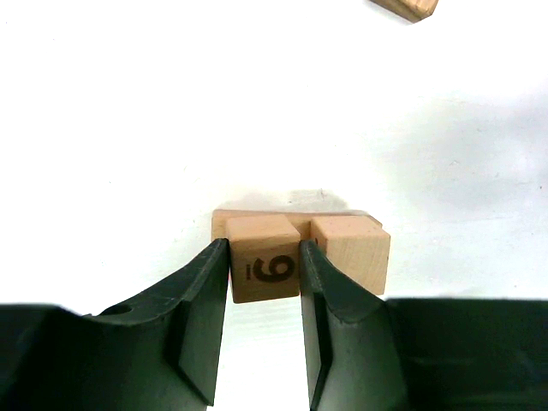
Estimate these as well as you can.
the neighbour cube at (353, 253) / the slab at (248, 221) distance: 5 cm
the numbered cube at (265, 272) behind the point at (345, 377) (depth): 8 cm
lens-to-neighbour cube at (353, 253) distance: 15 cm
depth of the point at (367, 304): 8 cm
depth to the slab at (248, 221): 15 cm
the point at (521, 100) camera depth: 19 cm
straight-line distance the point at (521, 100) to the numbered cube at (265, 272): 17 cm
